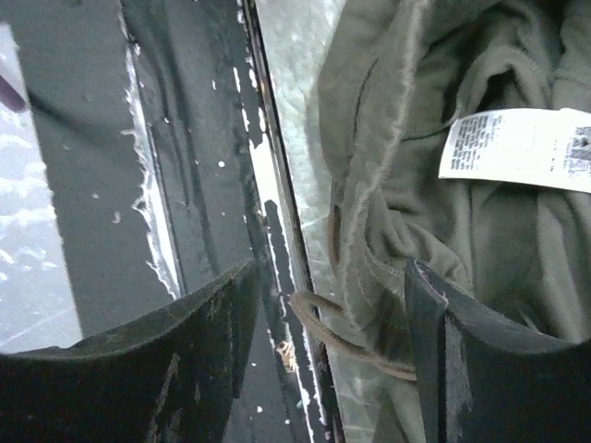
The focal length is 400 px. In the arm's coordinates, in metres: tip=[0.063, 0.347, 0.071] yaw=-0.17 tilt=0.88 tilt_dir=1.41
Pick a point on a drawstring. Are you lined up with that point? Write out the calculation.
Drawstring: at (326, 334)
Going straight down, the gripper lands at: (338, 257)
Error right in the image ≈ -0.007 m
Error up in the image ≈ -0.039 m
Image right, in the arm's axes = (cos(yaw), sin(yaw)) = (cos(-0.17), sin(-0.17)) = (0.986, -0.169)
Image up, in the arm's axes = (-sin(yaw), cos(yaw)) = (0.169, 0.986)
Move = error right * image right + error up * image up = -0.007 * (0.986, -0.169) + (-0.039) * (0.169, 0.986) = (-0.013, -0.037) m
New position = tip + move = (0.063, 0.347) + (-0.013, -0.037) = (0.050, 0.310) m
Distance to move = sqrt((-0.013)^2 + (-0.037)^2) = 0.039 m
Lined up (within 0.02 m)? 0.039 >= 0.02, so no
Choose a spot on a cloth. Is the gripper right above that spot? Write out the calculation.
Cloth: at (523, 241)
Going straight down, the gripper lands at: (338, 257)
Error right in the image ≈ 0.086 m
Error up in the image ≈ 0.010 m
Image right, in the arm's axes = (cos(yaw), sin(yaw)) = (cos(-0.17), sin(-0.17)) = (0.986, -0.169)
Image up, in the arm's axes = (-sin(yaw), cos(yaw)) = (0.169, 0.986)
Move = error right * image right + error up * image up = 0.086 * (0.986, -0.169) + 0.010 * (0.169, 0.986) = (0.086, -0.005) m
New position = tip + move = (0.063, 0.347) + (0.086, -0.005) = (0.149, 0.342) m
Distance to move = sqrt(0.086^2 + (-0.005)^2) = 0.086 m
Lined up (within 0.02 m)? 0.086 >= 0.02, so no
